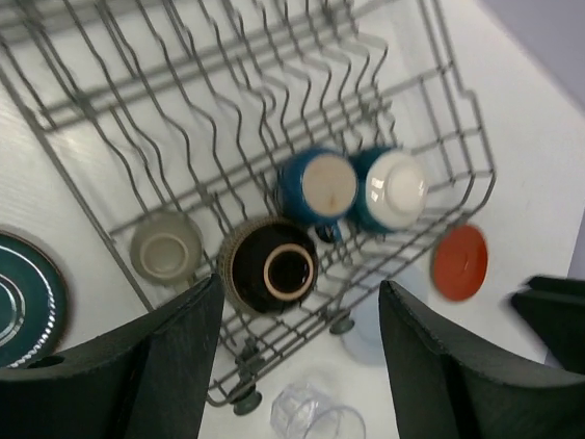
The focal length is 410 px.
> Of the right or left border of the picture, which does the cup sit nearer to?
right
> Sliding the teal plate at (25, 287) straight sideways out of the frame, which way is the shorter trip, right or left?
left
